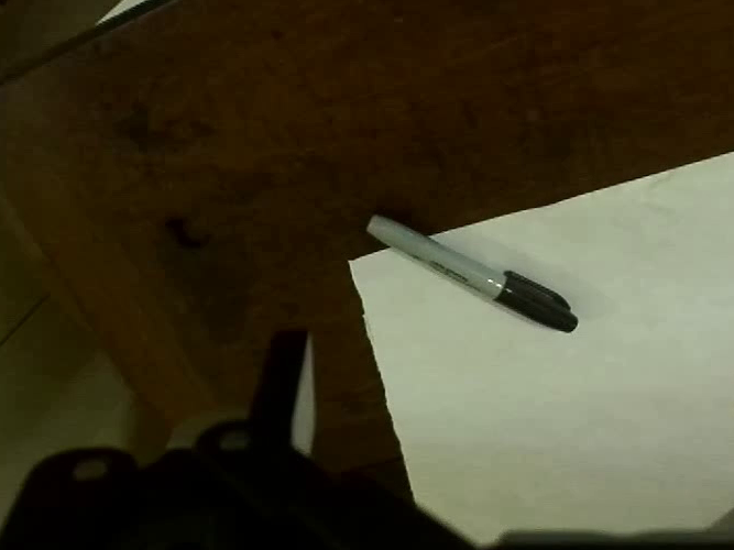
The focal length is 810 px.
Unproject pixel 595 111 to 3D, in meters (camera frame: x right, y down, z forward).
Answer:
(0.121, -0.086, 0.421)

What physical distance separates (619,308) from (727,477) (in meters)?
0.149

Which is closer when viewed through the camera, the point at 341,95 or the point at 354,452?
the point at 341,95

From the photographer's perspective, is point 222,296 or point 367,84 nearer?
point 367,84

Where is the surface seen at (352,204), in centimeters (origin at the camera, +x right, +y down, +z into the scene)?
(-0.8, -4.2, 47.4)

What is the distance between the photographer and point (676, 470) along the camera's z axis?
0.533 meters

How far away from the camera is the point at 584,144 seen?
0.431 metres

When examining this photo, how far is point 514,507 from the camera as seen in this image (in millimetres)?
577

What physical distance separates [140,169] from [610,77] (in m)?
0.274

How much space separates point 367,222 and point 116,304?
0.185m

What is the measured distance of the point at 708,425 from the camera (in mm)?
512

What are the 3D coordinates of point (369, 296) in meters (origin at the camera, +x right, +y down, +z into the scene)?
(0.002, 0.013, 0.506)

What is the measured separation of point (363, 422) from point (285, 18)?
0.278 metres

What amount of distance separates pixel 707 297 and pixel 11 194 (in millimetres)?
427

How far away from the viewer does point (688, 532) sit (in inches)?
21.89

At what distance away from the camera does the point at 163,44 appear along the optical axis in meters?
0.442

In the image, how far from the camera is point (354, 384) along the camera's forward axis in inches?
21.44

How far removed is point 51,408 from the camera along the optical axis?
37.13 inches

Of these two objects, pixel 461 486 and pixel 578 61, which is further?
pixel 461 486

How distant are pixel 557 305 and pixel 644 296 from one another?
0.171 ft

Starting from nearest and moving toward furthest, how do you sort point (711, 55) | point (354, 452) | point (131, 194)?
point (711, 55), point (131, 194), point (354, 452)

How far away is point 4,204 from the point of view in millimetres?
572

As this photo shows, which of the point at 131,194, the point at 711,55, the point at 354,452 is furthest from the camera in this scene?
the point at 354,452
